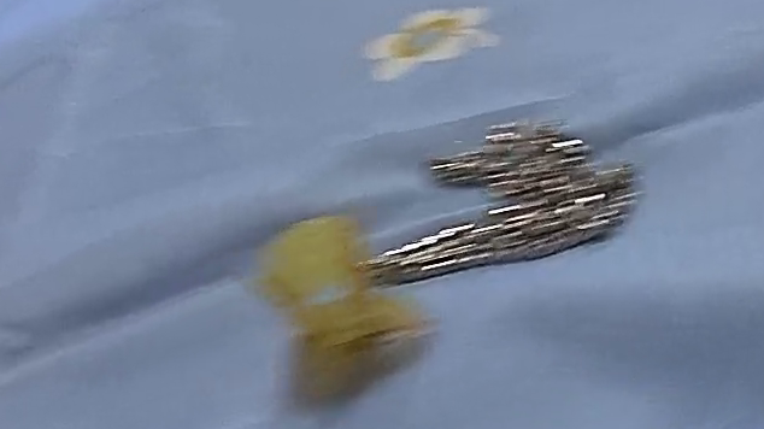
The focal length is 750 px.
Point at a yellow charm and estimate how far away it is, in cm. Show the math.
Pixel: (352, 333)
Endpoints: (279, 235), (377, 376)
Apparent size = √((377 − 279)² + (376 − 235)²) = 172 px
Actual size ≈ 4.2 cm
Distance = focal length × actual size / apparent size = 750 × 4.2 / 172 = 18.3 cm
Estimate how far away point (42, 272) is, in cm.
25.1
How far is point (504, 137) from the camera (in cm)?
22.3
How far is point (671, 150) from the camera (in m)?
0.20
